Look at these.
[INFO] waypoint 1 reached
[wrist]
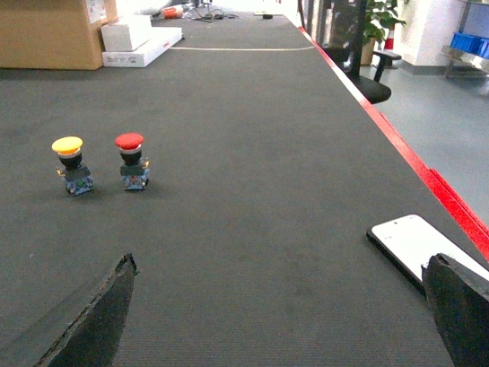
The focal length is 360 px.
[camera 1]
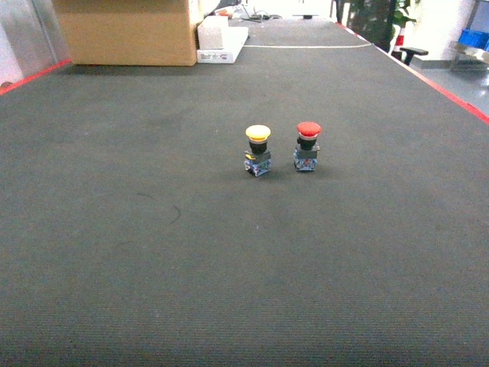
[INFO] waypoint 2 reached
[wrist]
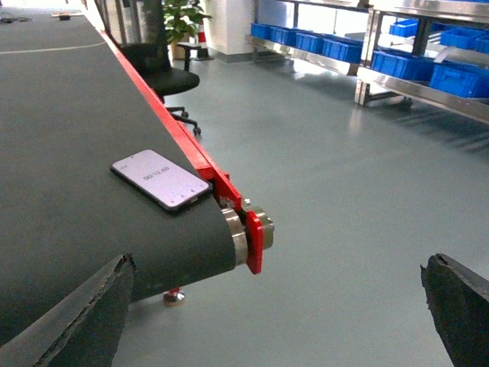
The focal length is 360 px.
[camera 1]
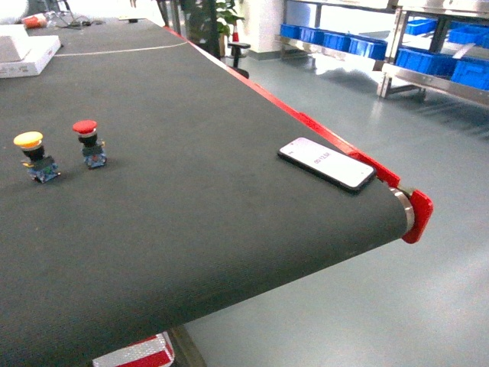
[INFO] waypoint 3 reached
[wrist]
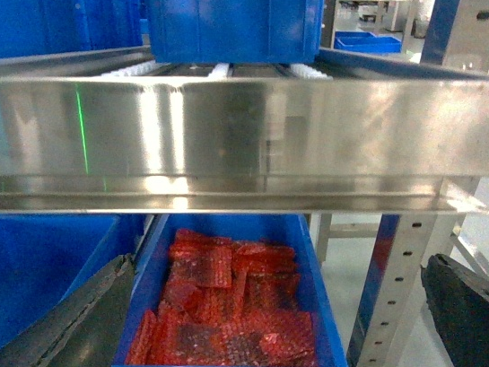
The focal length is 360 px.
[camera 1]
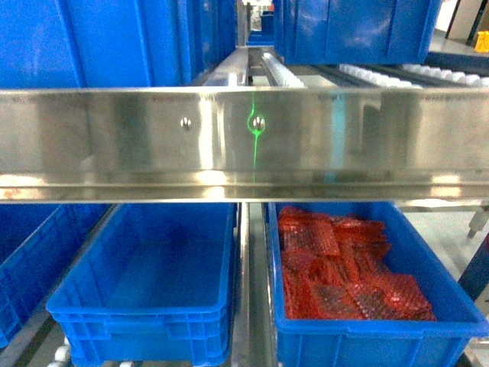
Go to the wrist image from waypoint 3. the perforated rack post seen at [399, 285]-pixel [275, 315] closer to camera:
The perforated rack post seen at [399, 285].
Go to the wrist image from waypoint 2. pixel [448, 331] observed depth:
90 millimetres.
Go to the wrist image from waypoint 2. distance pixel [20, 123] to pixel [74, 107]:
131 millimetres.
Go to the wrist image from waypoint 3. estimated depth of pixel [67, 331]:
70 millimetres.
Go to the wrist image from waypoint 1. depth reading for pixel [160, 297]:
366 millimetres.
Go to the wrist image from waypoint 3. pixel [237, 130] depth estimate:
251 millimetres.
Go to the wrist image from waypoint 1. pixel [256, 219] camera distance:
479 millimetres.
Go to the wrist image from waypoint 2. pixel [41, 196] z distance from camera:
525 millimetres.
